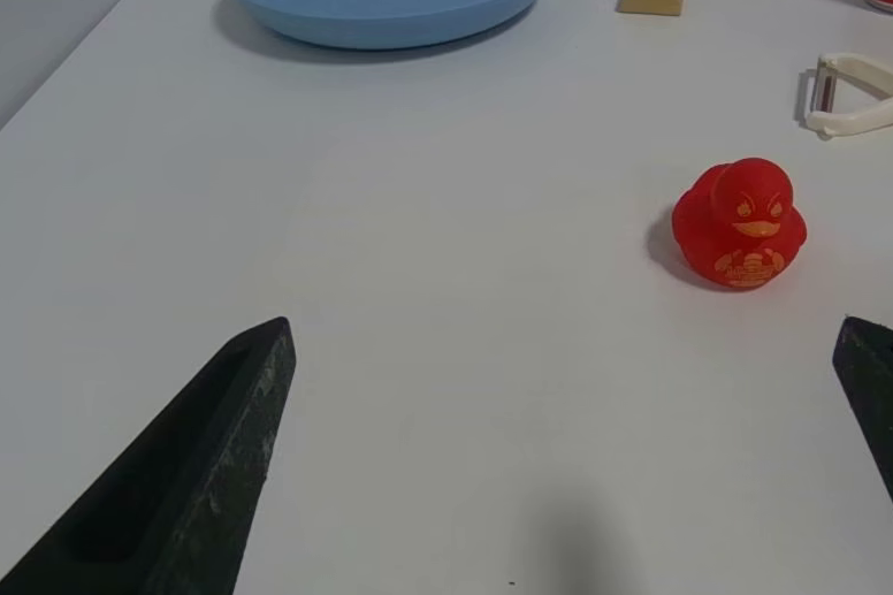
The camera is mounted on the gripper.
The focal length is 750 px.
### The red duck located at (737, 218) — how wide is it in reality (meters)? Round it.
I'd say 0.04 m.

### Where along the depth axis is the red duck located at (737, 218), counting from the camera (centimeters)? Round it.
Approximately 24 cm.

